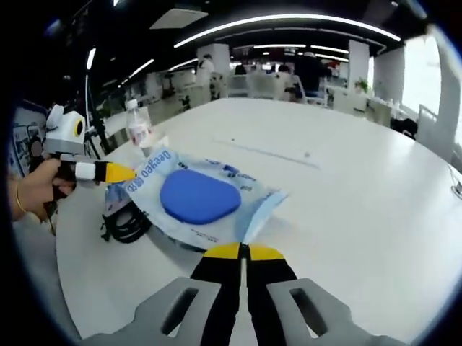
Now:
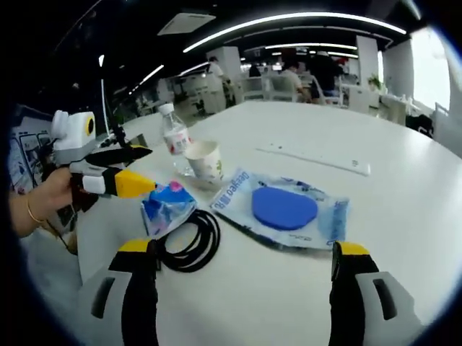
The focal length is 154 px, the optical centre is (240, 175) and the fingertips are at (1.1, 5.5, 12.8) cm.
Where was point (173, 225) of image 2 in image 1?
[122, 204]
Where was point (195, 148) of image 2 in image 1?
[150, 139]
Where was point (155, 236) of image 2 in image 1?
[108, 212]
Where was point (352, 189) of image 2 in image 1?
[294, 180]
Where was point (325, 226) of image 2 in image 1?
[244, 223]
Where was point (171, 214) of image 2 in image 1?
[122, 194]
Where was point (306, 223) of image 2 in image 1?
[219, 218]
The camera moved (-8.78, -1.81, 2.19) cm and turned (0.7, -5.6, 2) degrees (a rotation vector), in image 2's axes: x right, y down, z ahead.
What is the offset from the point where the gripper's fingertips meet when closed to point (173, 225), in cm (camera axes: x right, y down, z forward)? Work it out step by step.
In image 1: (122, 204)
Lens distortion: too large to triangulate
Depth by eye ≈ 21.1 cm
Right of the camera ≈ -10.4 cm
Down from the camera ≈ 7.7 cm
From the fingertips = (right, down, depth) - fingertips = (-10.4, 7.7, 21.1) - (1.1, 5.5, 12.8) = (-11.5, 2.2, 8.3) cm
Between the fingers? no
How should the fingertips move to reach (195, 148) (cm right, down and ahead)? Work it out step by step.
In image 1: (150, 139)
Lens distortion: too large to triangulate
Depth by eye ≈ 29.8 cm
Right of the camera ≈ -9.1 cm
Down from the camera ≈ -5.4 cm
From the fingertips = (right, down, depth) - fingertips = (-9.1, -5.4, 29.8) - (1.1, 5.5, 12.8) = (-10.2, -10.9, 17.0) cm
Between the fingers? no
